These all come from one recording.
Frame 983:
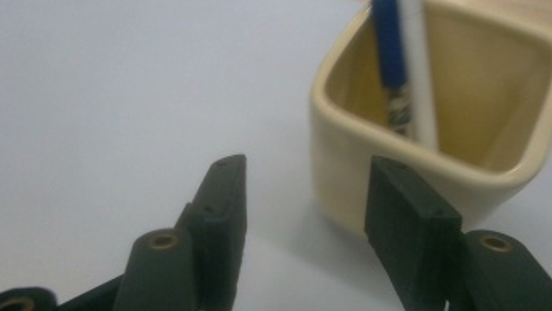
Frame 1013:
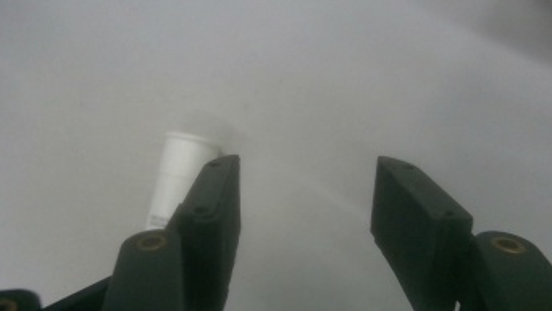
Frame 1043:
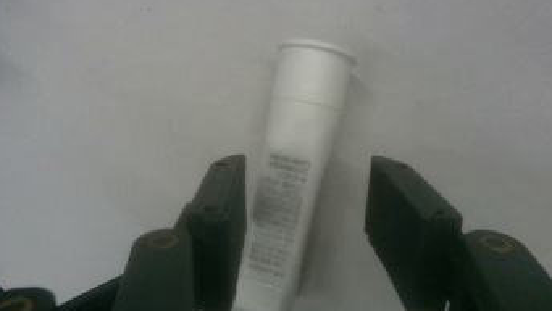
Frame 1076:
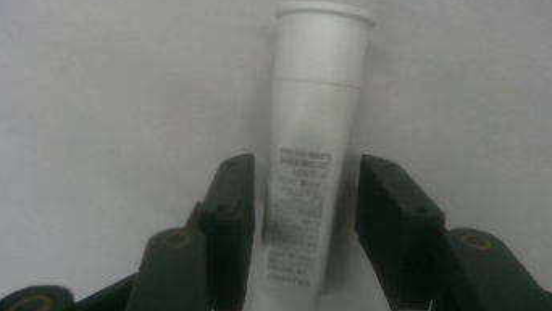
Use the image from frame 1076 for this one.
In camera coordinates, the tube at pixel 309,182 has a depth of 9 cm.
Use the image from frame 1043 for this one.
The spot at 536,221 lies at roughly 11 cm from the camera.
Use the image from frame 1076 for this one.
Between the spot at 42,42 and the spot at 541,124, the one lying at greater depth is the spot at 42,42.
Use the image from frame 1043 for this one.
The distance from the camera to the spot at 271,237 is 11 cm.
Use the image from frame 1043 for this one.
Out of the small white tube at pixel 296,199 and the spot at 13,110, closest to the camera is the small white tube at pixel 296,199.
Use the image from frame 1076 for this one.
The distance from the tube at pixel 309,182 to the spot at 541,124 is 7 cm.
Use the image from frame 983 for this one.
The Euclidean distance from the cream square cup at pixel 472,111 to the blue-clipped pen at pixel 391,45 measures 7 cm.
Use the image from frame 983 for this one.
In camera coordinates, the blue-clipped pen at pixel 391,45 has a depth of 15 cm.
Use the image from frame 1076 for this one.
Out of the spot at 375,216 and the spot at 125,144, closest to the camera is the spot at 375,216.
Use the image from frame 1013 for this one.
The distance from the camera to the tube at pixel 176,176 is 15 cm.
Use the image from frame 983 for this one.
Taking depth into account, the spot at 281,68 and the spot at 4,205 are 23 cm apart.
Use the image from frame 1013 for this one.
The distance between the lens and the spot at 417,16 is 17 cm.
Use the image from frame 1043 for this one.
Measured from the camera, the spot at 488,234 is 7 cm away.
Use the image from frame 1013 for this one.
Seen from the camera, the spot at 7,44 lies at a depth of 21 cm.
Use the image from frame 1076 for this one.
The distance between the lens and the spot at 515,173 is 10 cm.
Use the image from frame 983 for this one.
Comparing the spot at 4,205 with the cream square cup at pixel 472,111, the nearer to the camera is the cream square cup at pixel 472,111.
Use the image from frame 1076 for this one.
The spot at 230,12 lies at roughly 11 cm from the camera.
